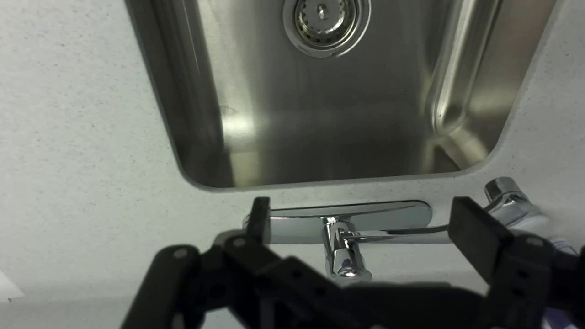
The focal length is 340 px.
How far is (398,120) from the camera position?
53.7 cm

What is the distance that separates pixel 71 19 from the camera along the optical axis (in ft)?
0.940

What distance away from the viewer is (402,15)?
45.2cm

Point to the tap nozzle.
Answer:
(425, 234)

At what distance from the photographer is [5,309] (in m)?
0.550

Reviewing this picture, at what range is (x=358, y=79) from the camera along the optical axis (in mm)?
506

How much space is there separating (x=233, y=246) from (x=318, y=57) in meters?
0.417

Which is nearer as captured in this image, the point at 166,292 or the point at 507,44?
the point at 166,292

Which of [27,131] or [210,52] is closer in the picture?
[27,131]

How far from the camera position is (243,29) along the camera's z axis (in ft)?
1.479

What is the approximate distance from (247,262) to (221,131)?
43.5cm

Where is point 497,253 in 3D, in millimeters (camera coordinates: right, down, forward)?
(75, 32, 124)

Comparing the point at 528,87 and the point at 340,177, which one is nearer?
the point at 528,87

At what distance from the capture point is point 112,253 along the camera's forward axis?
482 millimetres

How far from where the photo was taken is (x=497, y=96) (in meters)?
0.409

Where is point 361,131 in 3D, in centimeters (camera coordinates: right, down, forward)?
(10.9, -5.5, 54.4)

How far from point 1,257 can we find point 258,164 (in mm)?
386

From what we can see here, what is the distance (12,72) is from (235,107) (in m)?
0.265
